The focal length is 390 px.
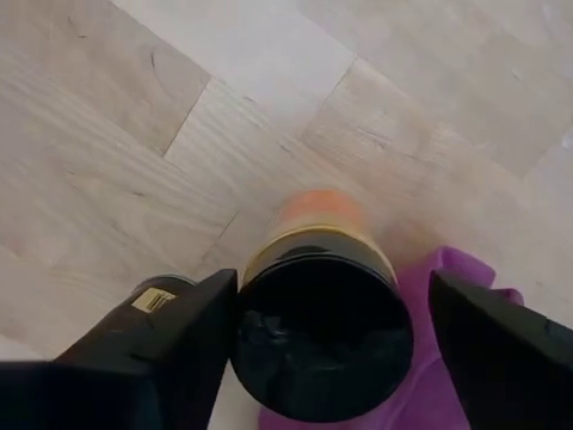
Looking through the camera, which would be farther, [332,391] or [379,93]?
[379,93]

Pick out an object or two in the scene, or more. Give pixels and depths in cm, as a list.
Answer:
- dark-lidded spice jar (322, 335): 8.9 cm
- dark lid (271, 323): 9.0 cm

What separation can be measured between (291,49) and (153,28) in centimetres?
6.7

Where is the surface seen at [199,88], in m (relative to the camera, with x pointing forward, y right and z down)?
(0.189, -0.042, -0.061)

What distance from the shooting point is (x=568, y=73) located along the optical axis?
0.571 ft

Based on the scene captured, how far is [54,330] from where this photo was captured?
22.4 centimetres

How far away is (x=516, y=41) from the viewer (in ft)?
0.568

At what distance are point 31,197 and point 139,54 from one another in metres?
0.096

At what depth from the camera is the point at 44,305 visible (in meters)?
0.221

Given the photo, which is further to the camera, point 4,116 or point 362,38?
point 4,116

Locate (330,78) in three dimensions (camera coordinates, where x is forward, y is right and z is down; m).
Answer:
(0.183, 0.021, -0.065)

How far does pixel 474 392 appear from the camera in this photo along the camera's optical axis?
8.0 centimetres

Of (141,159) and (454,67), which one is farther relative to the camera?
(141,159)

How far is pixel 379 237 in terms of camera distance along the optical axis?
197 mm

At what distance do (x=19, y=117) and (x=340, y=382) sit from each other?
0.671 ft

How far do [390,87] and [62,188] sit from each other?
0.175 m

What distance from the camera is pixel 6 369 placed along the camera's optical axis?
3.6 cm

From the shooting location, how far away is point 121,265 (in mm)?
212
